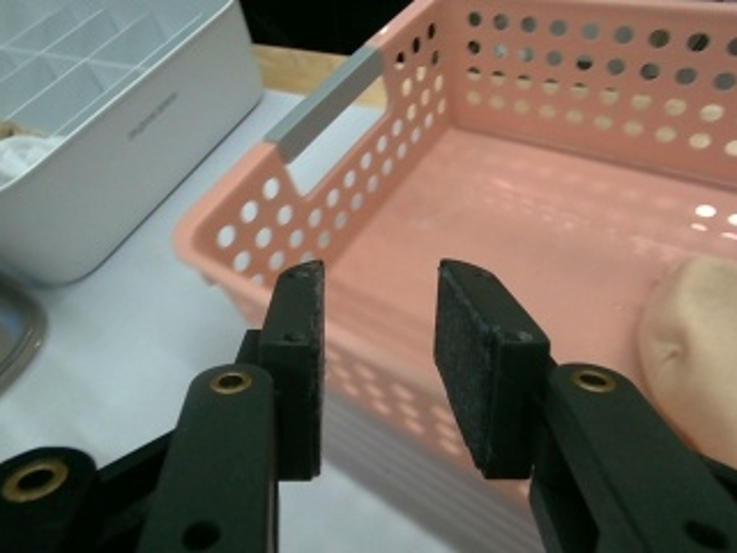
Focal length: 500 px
how far away is the point at (627, 240) from the camera in this shot Approximately 248 mm
Which one is closer up, the point at (572, 300) or the point at (183, 197)? The point at (572, 300)
Where along the depth axis is the point at (114, 436), counting from the camera? Approximately 232 mm
